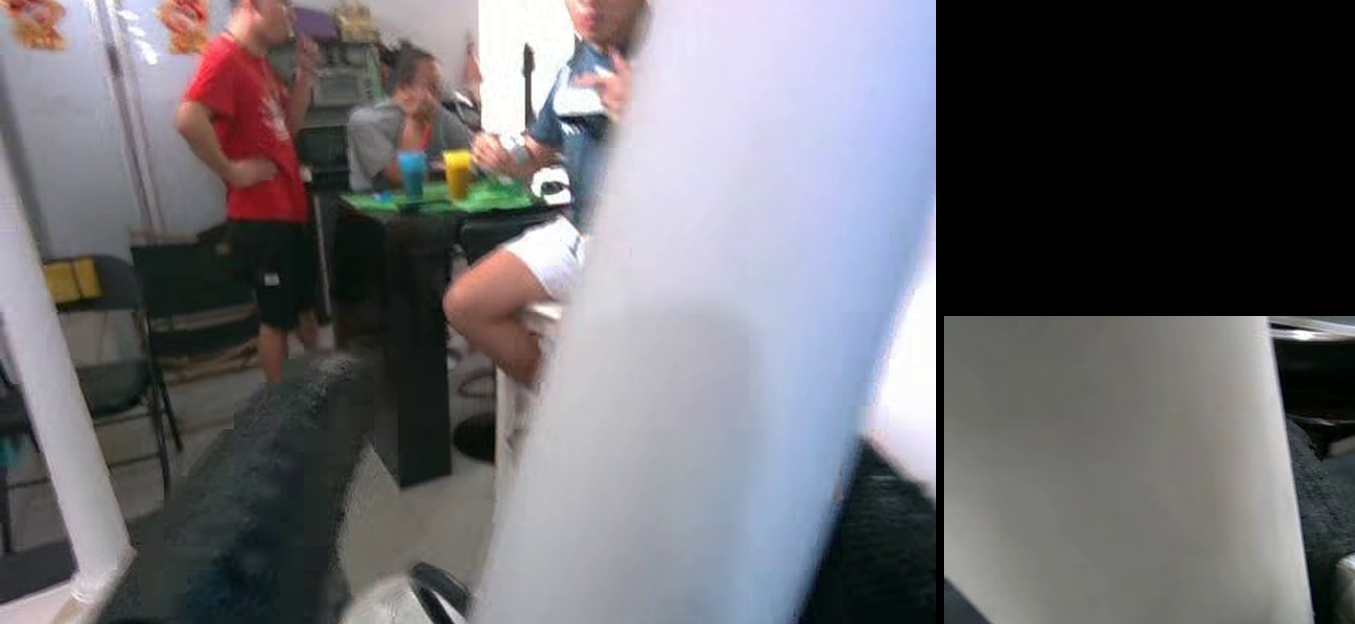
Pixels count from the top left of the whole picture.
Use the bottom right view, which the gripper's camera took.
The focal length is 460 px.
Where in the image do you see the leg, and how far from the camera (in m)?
[1066, 422], 0.047 m

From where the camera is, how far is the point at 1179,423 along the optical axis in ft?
0.168

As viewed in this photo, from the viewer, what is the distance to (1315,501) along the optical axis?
69 millimetres

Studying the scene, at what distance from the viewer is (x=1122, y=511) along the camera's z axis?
0.175 ft

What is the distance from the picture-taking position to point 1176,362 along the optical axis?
0.049m

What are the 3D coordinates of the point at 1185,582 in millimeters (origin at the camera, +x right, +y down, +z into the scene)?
(5, 15, 61)

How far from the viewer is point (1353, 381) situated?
78.8 centimetres

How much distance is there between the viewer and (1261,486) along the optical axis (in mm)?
61

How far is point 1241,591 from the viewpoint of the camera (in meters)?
0.065

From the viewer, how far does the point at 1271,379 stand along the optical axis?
6.1 centimetres

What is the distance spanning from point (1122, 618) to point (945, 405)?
0.036 meters

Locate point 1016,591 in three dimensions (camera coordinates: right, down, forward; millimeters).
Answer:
(-18, 16, 61)

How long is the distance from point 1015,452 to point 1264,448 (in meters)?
0.032

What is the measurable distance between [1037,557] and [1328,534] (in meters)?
0.041
